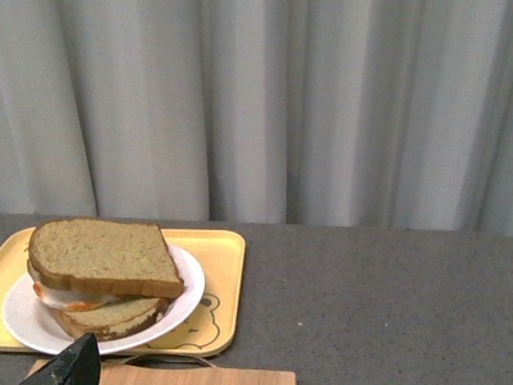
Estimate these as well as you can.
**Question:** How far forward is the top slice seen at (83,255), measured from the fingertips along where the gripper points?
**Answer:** 34.2 cm or so.

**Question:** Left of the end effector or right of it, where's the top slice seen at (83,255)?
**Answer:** I'd say left.

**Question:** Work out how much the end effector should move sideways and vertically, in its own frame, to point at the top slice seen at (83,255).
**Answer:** Move the gripper 17.8 cm left and 19.8 cm down.

